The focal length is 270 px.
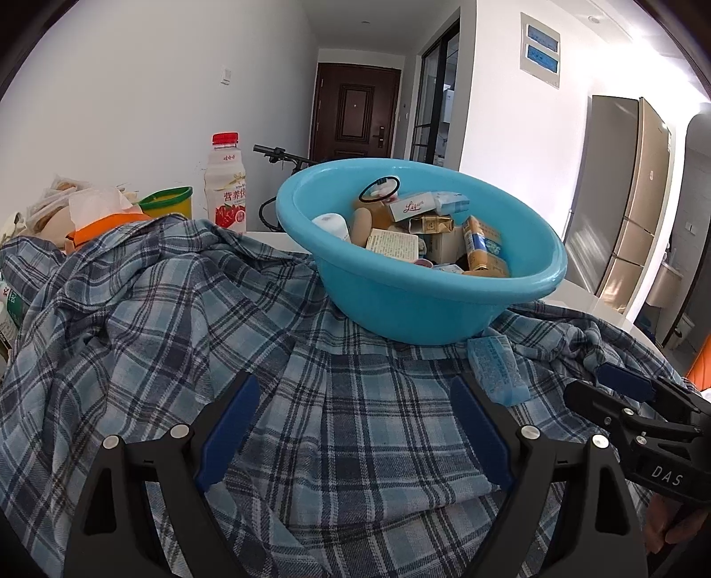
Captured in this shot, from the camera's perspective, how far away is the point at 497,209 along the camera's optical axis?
322 millimetres

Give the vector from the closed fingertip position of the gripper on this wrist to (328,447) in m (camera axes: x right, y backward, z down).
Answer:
(-0.017, -0.032, 0.063)

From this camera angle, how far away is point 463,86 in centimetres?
113.9

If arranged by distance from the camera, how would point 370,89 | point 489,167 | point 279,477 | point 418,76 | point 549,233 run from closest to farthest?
point 279,477
point 549,233
point 489,167
point 418,76
point 370,89

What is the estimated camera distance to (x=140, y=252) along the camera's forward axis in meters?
0.198

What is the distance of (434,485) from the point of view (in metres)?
0.135

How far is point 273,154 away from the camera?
3.622 ft

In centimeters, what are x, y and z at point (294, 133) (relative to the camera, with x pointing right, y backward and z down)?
(-65.5, -251.8, -180.9)

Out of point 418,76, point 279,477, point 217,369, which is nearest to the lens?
point 279,477

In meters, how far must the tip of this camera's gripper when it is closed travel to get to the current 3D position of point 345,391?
0.084

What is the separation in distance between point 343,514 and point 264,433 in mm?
74

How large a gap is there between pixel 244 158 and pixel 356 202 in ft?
4.662

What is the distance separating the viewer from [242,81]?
103.4cm

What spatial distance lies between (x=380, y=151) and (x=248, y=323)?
4108 mm

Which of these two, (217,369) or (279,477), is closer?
(279,477)

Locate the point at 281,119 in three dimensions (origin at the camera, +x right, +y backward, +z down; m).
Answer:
(-0.643, -1.945, -1.580)

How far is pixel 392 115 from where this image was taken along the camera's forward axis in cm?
330.4

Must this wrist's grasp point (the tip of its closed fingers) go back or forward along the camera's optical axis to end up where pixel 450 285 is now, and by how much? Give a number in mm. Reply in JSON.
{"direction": "forward", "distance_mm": 19}

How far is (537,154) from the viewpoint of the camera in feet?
4.082

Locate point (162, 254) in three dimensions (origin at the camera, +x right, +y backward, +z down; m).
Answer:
(-0.190, -0.219, -0.045)

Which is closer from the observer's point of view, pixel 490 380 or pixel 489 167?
pixel 490 380

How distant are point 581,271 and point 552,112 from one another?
1.065 metres

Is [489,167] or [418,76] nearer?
[489,167]

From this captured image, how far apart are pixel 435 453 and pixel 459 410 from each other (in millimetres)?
89

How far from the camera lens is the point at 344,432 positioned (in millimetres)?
174

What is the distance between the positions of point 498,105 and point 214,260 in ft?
5.513

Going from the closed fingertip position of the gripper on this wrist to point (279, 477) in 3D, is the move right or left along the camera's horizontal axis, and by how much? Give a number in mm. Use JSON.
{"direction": "left", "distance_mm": 46}
